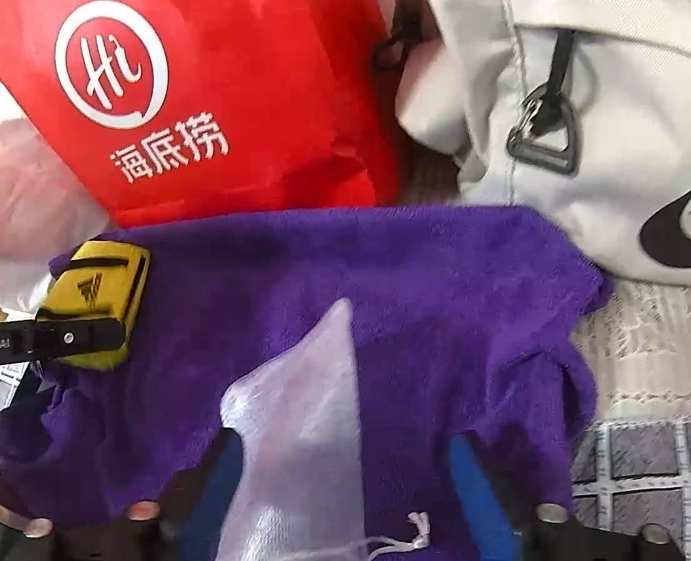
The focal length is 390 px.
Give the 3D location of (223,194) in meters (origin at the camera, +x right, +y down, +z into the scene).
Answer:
(-0.073, -0.053, 0.221)

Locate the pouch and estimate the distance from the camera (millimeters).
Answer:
(103, 280), 231 millimeters

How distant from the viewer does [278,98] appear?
6.52 inches

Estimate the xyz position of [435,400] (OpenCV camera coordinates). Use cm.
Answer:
(3.7, 4.8, 14.8)

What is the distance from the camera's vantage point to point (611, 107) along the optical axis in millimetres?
115

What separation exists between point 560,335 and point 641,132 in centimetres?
9.1

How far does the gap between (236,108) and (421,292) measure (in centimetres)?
12.8

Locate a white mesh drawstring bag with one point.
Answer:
[303, 474]

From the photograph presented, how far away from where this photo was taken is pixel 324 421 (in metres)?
0.139

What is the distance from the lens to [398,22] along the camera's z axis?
19.4cm

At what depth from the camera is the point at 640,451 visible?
110 mm

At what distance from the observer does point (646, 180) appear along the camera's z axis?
0.119 meters

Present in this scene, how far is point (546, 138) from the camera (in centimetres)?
14.0

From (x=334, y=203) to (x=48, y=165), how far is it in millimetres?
271

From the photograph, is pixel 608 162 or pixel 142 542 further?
pixel 608 162

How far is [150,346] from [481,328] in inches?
7.73

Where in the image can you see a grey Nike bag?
(653, 130)

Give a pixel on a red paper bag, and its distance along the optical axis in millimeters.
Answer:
(216, 99), 170 millimeters

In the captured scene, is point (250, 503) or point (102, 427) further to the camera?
point (102, 427)

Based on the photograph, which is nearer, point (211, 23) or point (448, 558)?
point (448, 558)

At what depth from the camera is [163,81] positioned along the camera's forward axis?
16.2 cm
